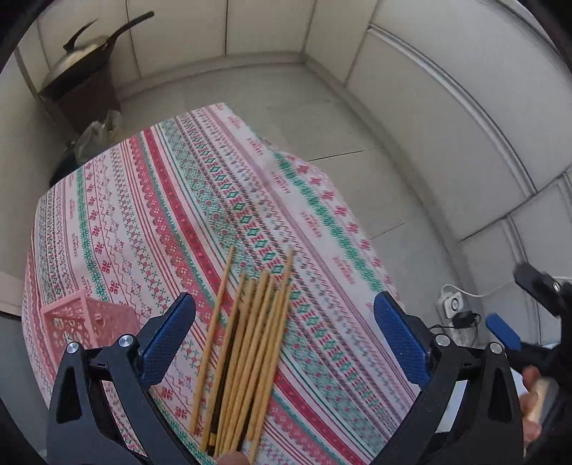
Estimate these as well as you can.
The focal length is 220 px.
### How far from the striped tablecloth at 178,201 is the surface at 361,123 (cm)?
80.8 centimeters

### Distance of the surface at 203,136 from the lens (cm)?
30.4 centimeters

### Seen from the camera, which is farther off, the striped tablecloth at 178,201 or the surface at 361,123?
The surface at 361,123

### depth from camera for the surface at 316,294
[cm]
24.6 centimeters

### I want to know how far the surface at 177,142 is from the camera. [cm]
29.2 centimeters

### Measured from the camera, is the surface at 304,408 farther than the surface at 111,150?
No

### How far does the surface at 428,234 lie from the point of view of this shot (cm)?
63.1 centimeters

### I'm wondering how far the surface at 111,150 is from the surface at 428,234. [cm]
86.7 centimeters

